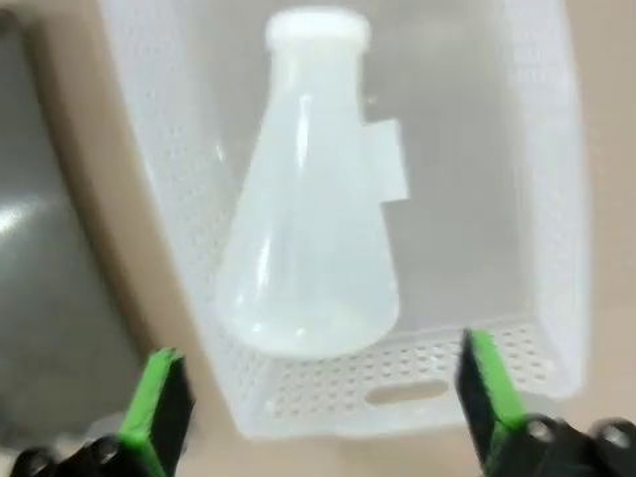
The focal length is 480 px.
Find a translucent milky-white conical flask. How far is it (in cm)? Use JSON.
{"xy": [306, 277], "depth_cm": 24.1}
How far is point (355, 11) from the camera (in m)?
0.26
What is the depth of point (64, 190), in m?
0.32
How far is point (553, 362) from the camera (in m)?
0.28
